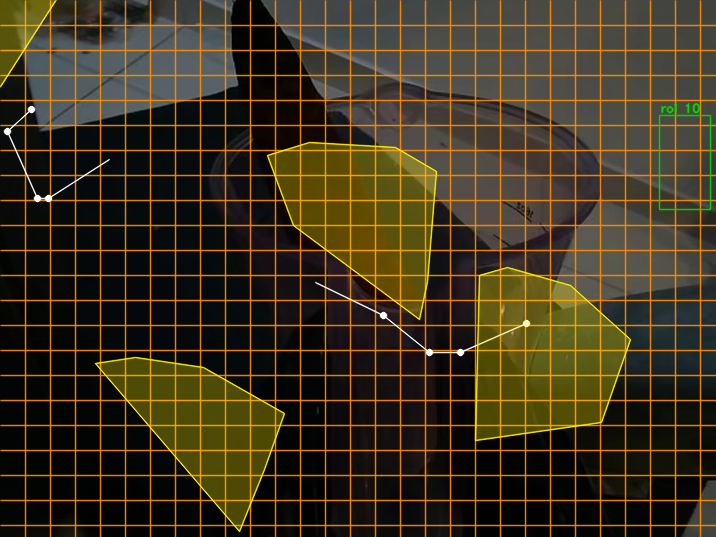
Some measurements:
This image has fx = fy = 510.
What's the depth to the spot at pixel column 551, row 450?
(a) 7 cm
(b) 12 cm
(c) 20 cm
a
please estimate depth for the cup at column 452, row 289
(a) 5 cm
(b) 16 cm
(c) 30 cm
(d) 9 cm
d
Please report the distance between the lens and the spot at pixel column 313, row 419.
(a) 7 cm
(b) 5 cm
a
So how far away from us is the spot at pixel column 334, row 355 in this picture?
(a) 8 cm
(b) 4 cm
a
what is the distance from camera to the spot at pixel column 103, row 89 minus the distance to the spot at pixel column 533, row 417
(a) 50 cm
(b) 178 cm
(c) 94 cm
c
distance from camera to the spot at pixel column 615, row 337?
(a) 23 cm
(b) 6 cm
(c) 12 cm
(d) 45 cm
a
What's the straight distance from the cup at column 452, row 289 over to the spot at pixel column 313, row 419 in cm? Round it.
3 cm.
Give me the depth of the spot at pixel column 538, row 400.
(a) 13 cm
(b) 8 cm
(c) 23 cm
b
